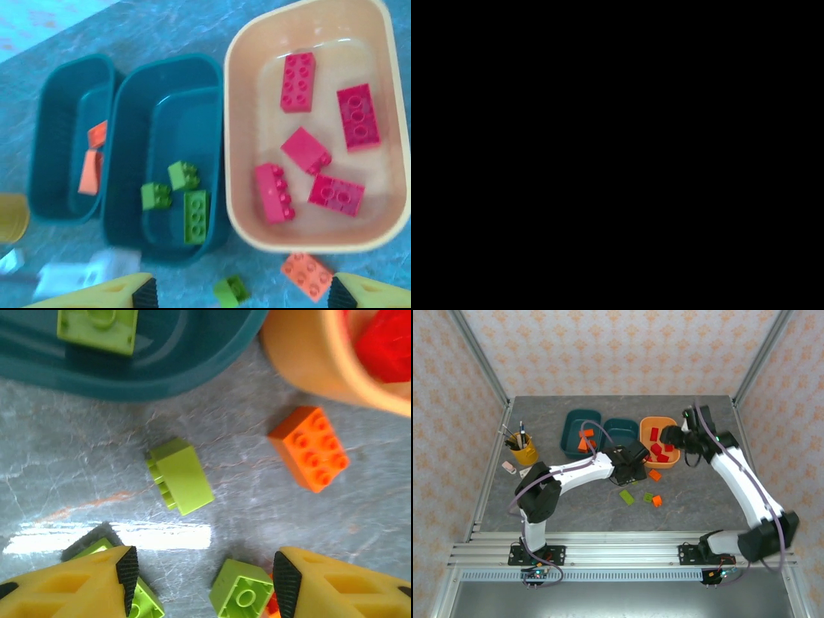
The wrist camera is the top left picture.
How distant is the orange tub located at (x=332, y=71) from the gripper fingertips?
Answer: 29.8 cm.
